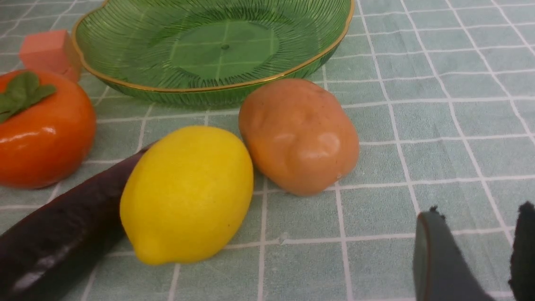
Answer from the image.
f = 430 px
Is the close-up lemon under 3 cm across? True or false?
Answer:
False.
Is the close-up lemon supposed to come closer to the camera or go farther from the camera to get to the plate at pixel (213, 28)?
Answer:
Farther.
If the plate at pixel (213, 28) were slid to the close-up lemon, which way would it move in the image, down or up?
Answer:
Down.
